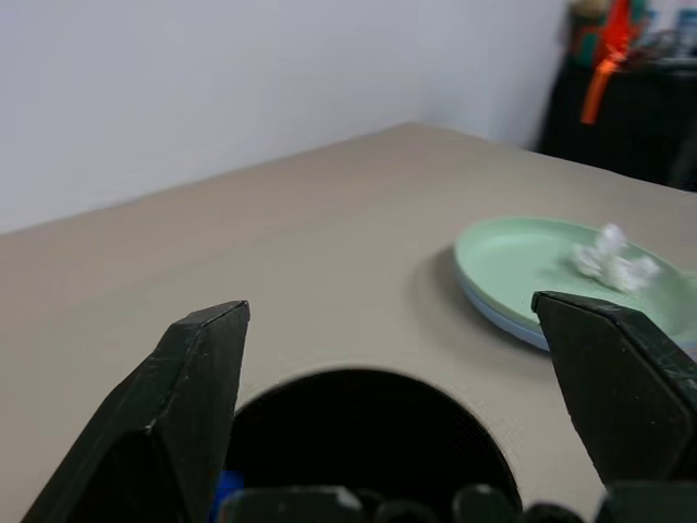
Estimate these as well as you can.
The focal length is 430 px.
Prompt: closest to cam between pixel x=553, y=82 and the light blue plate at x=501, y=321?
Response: Should be the light blue plate at x=501, y=321.

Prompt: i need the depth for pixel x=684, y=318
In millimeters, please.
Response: It's about 315 millimeters away.

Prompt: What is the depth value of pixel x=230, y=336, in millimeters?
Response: Maybe 91 millimeters.

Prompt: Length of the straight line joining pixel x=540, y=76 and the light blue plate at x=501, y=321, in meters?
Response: ~0.904 meters

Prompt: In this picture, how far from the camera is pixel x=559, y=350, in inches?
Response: That's 3.6 inches.

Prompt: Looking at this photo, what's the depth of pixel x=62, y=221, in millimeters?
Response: About 474 millimeters from the camera.

